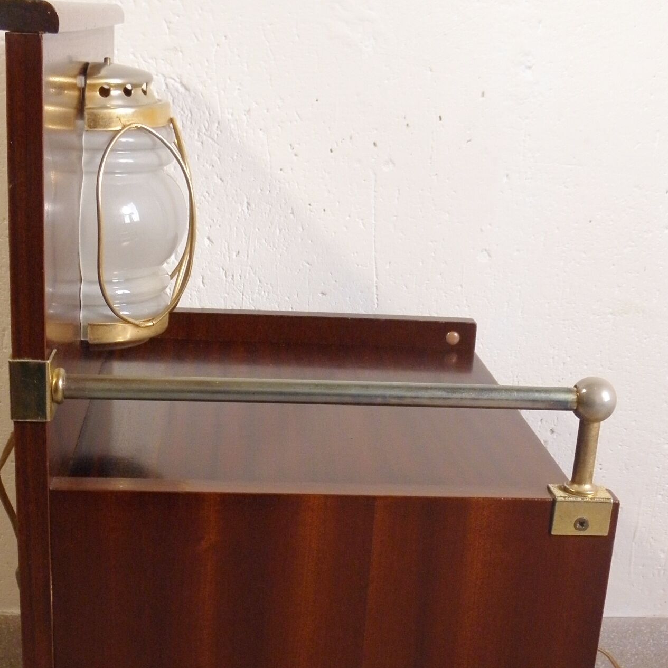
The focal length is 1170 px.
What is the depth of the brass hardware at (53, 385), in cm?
60.0
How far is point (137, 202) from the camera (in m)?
0.677
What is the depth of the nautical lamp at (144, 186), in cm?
70.9
